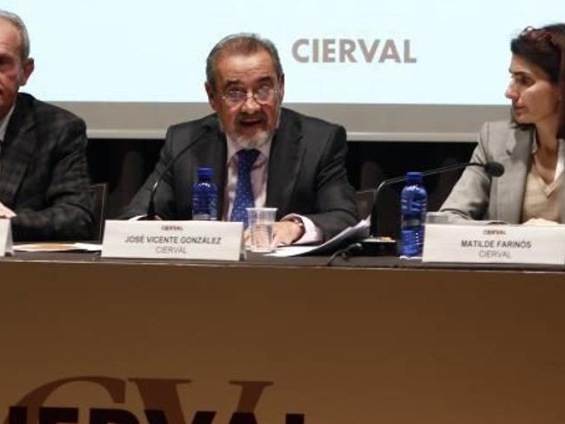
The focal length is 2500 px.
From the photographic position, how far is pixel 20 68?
745cm

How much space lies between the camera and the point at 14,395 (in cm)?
471

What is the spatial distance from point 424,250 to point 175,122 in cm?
516

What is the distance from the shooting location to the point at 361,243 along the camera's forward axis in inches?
205

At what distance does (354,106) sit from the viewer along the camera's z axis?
9.61 m

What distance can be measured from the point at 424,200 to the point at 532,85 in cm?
169

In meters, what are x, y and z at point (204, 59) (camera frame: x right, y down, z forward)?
(-0.30, -0.59, 9.72)

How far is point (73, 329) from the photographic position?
4711mm

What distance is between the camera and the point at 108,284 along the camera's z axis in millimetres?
4696

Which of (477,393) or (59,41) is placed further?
(59,41)

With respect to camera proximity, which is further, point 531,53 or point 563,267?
point 531,53

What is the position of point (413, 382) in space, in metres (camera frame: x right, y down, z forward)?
(0.24, 0.31, 4.54)

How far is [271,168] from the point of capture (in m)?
7.29

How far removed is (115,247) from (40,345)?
0.25 meters

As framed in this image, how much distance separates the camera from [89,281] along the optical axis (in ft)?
15.4

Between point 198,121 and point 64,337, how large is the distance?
9.68 ft

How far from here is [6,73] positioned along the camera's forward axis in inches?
290

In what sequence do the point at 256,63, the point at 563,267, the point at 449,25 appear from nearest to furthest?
the point at 563,267 < the point at 256,63 < the point at 449,25

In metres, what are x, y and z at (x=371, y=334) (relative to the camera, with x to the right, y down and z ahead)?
(0.16, 0.22, 4.57)

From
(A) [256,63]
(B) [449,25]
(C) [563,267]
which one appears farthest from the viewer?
(B) [449,25]

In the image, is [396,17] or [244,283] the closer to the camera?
[244,283]

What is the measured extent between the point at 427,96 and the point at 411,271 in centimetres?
505

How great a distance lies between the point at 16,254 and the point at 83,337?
0.45 m
